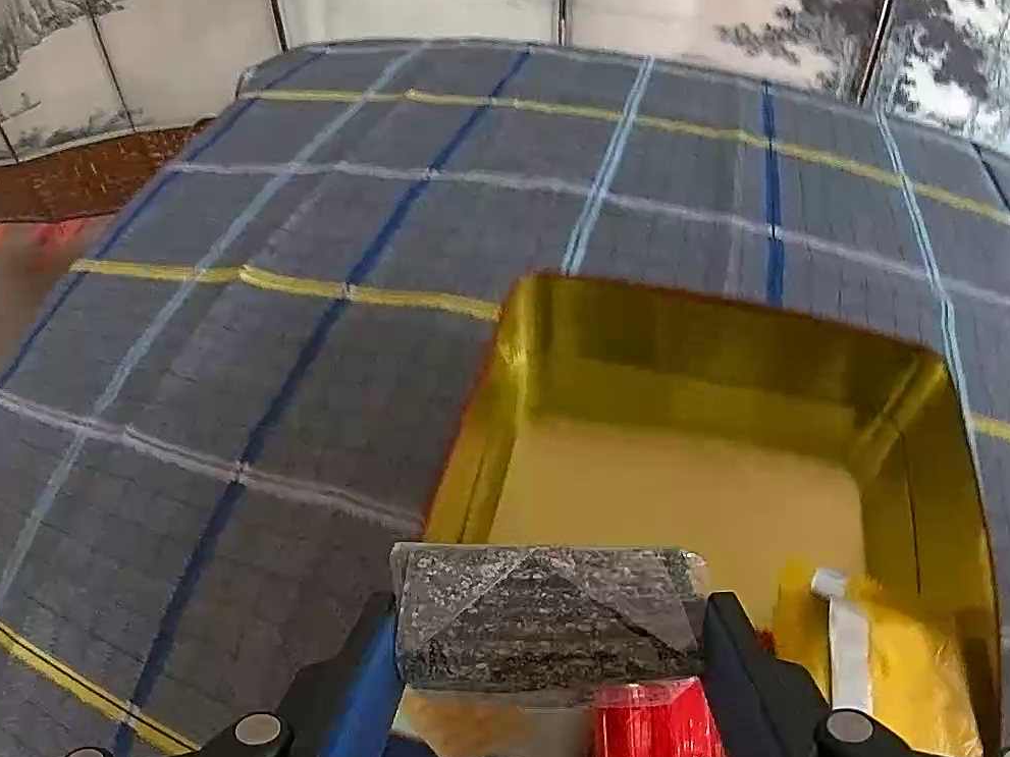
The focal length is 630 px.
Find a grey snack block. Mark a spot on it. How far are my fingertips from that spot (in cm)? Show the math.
Where the fingertips would meet: pixel (553, 608), depth ≈ 13.1 cm
Grey snack block: pixel (554, 624), depth ≈ 11.0 cm
Ahead = object depth − fingertip depth = 11.0 − 13.1 = -2.1 cm
Right of the fingertips ≈ 0.0 cm
Down from the fingertips ≈ -0.3 cm
Total distance = √(ahead² + right² + down²) = √((-2.1)² + 0.0² + (-0.3)²) = 2.1 cm
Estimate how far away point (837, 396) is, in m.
0.251
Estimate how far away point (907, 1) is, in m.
0.645
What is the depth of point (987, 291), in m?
0.313
